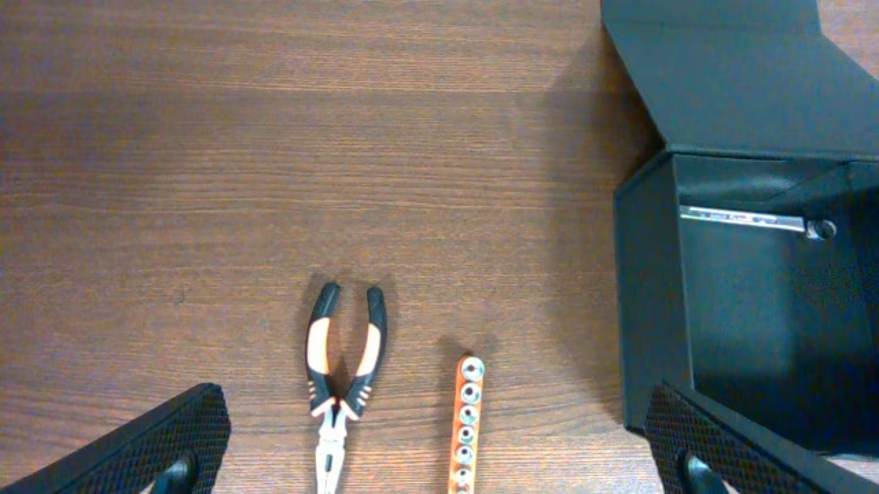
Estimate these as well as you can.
If the robot picked up the rail at 464,426, it would carry it to the pliers at 319,343 by moving it to the left in the frame.
Vertical direction in the photo, the rail at 464,426 to the pliers at 319,343: up.
